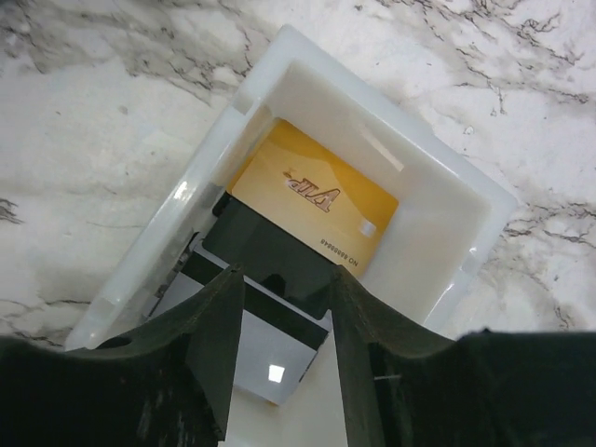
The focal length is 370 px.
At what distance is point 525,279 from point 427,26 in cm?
17.9

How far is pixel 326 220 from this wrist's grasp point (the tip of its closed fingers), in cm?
6.4

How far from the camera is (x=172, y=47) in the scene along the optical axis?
20.5 cm

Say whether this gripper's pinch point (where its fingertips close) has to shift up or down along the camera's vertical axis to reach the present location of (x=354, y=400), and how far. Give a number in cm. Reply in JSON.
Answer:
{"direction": "down", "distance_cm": 2.3}

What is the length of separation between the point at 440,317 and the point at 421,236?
2.00 inches

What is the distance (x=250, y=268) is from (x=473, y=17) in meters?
0.215

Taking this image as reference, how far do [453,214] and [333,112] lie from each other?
71 millimetres

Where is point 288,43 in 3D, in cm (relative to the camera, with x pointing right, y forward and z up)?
(-0.5, 13.5, 6.8)

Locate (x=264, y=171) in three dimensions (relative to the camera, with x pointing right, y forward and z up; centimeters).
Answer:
(-2.0, 20.0, 3.0)

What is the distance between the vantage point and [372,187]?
0.215 metres

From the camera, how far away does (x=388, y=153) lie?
0.161 metres

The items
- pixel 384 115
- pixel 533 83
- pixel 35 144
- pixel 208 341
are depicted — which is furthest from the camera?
pixel 533 83

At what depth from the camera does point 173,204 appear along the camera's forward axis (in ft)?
0.431

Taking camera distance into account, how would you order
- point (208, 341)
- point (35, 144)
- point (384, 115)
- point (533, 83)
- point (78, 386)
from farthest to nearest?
1. point (533, 83)
2. point (35, 144)
3. point (384, 115)
4. point (208, 341)
5. point (78, 386)

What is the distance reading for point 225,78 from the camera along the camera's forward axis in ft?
0.690

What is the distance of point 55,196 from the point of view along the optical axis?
0.645 feet

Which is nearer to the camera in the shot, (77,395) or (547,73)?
(77,395)

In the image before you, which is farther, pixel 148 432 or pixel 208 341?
pixel 208 341

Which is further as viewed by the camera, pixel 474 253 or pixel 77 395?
pixel 474 253

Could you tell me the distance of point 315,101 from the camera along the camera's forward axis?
15.6 centimetres

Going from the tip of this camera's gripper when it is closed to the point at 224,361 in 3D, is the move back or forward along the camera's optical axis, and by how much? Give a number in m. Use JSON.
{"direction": "back", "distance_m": 0.037}

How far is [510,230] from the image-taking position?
0.242m

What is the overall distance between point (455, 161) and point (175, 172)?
5.77 inches

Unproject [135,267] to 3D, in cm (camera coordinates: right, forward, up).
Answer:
(-5.9, 13.0, -1.5)

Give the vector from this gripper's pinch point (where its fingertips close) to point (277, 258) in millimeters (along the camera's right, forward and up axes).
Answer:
(-7, 49, 2)

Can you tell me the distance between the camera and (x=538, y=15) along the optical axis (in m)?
0.243

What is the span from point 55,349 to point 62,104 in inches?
5.36
